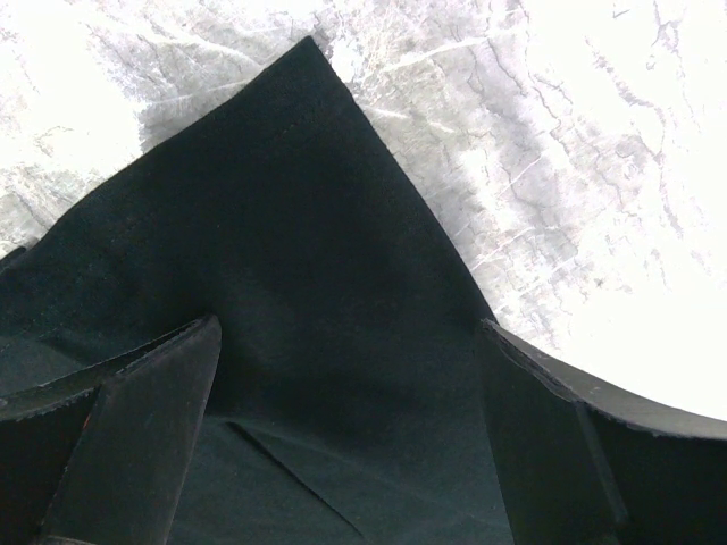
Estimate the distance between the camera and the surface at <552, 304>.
That's 6.9 inches.
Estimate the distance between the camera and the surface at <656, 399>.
That's 8.3 inches.
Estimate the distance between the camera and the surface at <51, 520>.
That's 2.9 inches.
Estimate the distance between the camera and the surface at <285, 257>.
That's 5.7 inches.
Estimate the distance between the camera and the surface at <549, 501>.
That's 3.5 inches.
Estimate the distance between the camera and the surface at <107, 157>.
That's 4.9 inches.
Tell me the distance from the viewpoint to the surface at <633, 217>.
Roughly 6.4 inches.
